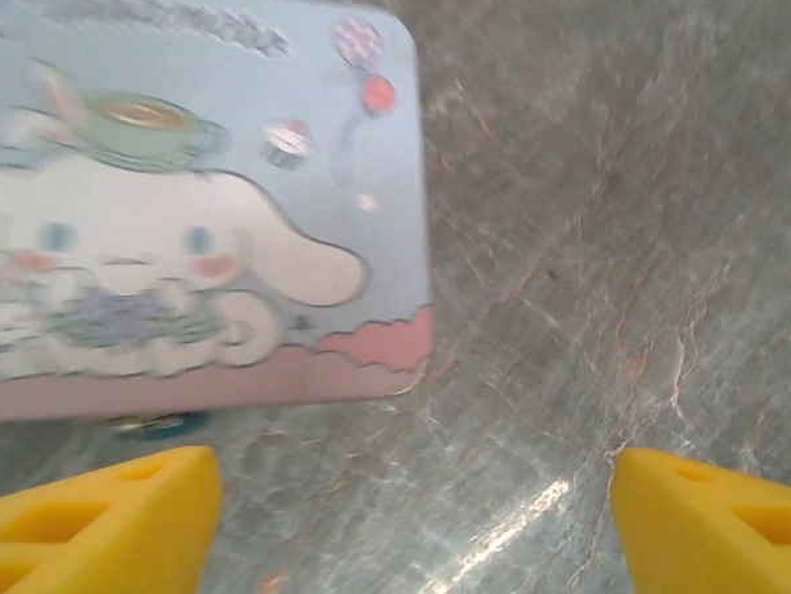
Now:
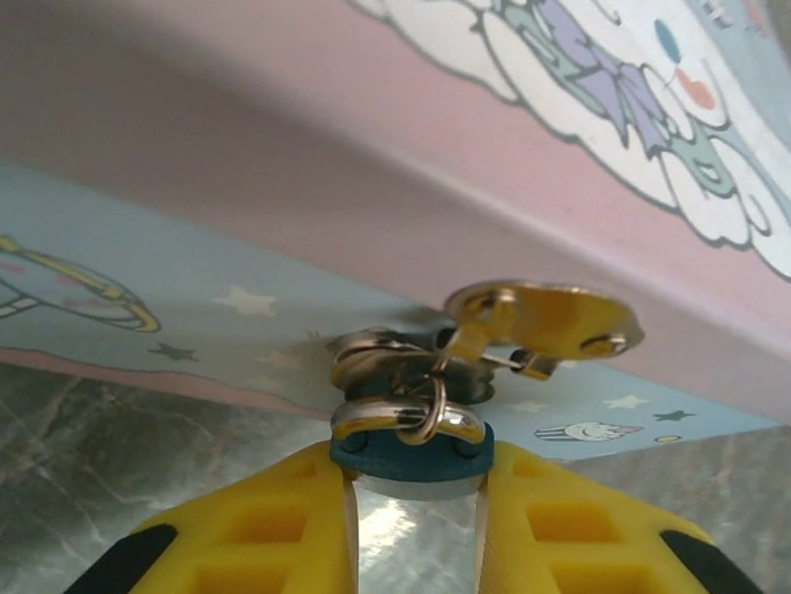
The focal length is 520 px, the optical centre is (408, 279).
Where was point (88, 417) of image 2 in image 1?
[95, 446]
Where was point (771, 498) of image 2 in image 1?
[747, 410]
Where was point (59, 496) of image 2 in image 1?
hidden
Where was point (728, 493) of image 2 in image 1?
[684, 414]
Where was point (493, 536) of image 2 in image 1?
on the gripper
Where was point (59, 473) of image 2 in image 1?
hidden
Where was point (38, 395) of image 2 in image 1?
[64, 438]
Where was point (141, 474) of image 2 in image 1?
hidden
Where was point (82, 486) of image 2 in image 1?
hidden
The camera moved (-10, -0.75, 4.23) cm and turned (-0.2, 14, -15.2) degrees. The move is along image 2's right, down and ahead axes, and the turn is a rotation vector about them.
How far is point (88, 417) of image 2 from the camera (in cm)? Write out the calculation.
Match in image 1: (95, 446)
Lens distortion: small
Without the rotation = (95, 446) rotated by (0.2, -14, 15.2) degrees = (-155, 354)
Shift in x = -155 − 88 = -243 px
Pixels from centre = -155 − 408 = -563 px
Depth = (focal length × move right − pixels from centre × move ahead) ÷ shift = (520 × (-10) − (-563) × 4.23) ÷ (-243) = (-5200 − (-2381.49)) ÷ (-243) = -2818.51 ÷ (-243) = 11.6 cm
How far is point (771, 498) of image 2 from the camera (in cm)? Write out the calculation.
Match in image 1: (747, 410)
Lens distortion: small
Without the rotation = (747, 410) rotated by (0.2, -14, 15.2) degrees = (550, 454)
Shift in x = 550 − 771 = -221 px
Pixels from centre = 550 − 408 = 142 px
Depth = (focal length × move right − pixels from centre × move ahead) ÷ shift = (520 × (-10) − 142 × 4.23) ÷ (-221) = (-5200 − 600.66) ÷ (-221) = -5800.66 ÷ (-221) = 26.2 cm
